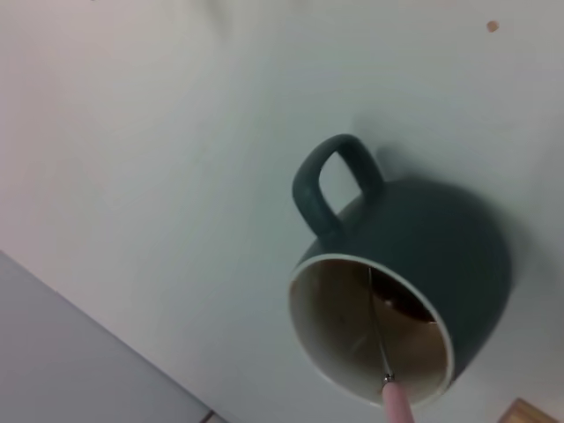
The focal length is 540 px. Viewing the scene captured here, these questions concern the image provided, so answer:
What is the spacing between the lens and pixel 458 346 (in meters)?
0.213

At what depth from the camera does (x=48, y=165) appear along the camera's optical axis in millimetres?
478

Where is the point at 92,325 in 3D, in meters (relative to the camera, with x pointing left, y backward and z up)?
(0.189, -0.557, -0.115)

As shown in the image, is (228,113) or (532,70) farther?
(228,113)

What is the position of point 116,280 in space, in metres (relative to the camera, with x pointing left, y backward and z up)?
(0.147, -0.496, -0.062)

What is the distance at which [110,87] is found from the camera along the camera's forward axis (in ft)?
1.280

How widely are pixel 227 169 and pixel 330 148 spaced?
118mm

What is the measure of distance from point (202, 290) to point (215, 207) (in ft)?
0.274

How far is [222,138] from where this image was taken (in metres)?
0.350

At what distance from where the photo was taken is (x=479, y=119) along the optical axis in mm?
253

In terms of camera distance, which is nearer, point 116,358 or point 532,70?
point 532,70

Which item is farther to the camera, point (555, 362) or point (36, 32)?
point (36, 32)

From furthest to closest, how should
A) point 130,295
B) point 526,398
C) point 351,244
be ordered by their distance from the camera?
1. point 130,295
2. point 526,398
3. point 351,244

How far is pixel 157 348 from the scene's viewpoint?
1.650 feet

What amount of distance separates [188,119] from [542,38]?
217 mm

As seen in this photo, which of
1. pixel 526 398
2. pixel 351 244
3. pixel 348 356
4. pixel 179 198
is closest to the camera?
pixel 351 244

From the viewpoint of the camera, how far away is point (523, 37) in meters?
0.230

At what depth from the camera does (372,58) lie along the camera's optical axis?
270 mm

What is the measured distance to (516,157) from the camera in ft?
0.824

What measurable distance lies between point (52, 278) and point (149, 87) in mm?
287

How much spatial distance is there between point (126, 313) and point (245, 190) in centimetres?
22.2

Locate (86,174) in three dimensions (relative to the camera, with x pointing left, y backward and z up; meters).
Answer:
(0.158, -0.452, 0.033)

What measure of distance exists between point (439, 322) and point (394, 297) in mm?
99
